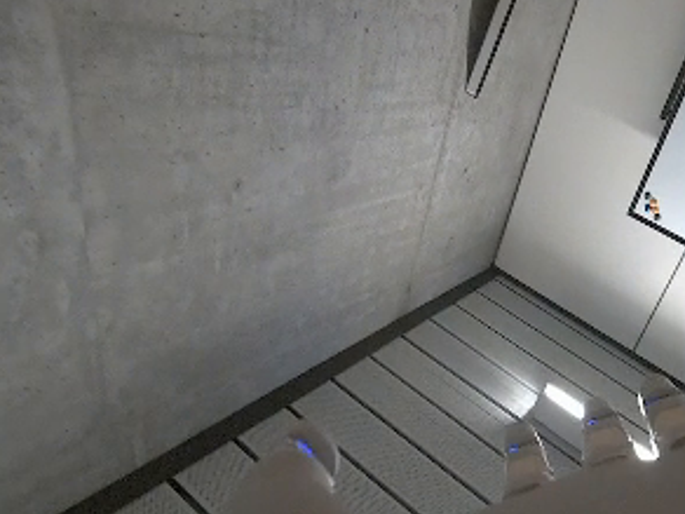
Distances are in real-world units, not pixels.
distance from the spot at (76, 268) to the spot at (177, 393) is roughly 0.5 meters
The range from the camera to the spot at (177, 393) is 1.6 meters.
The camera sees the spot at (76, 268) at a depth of 1.3 meters.
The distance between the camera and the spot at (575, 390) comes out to 2.0 meters.
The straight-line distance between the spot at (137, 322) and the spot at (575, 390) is 1.6 meters.
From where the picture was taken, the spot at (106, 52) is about 1.1 meters away.
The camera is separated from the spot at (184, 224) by 1.4 meters.
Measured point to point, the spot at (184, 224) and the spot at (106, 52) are 0.4 meters apart.
